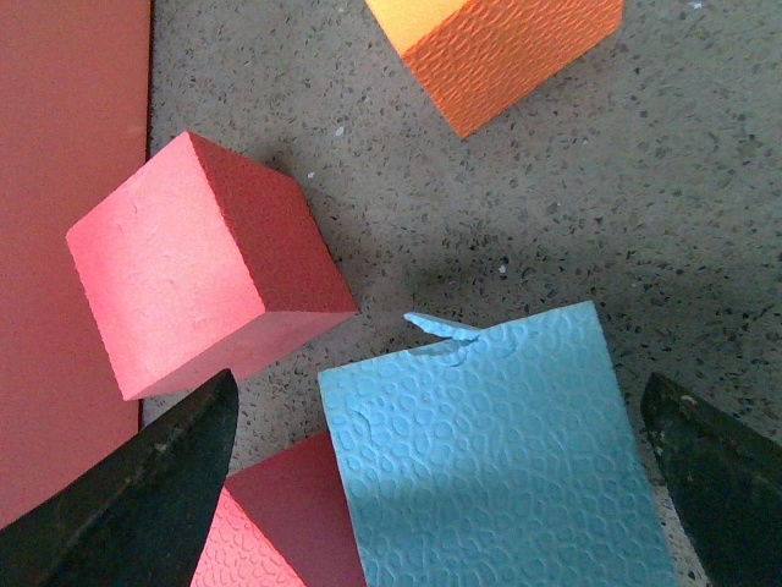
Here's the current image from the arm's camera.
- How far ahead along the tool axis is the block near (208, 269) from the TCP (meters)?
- The approach depth from the fingertips to the block near (208, 269) is about 0.041 meters.
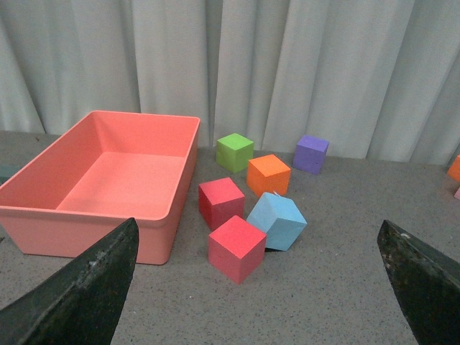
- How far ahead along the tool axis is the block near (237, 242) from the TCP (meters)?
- The approach depth from the fingertips to the block near (237, 242) is about 0.216 meters.
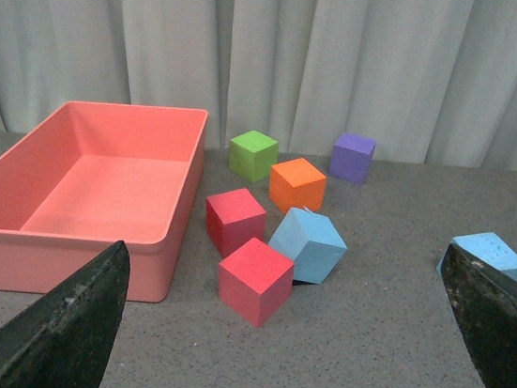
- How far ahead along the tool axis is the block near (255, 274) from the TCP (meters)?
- The approach depth from the fingertips to the block near (255, 274) is about 0.214 meters.
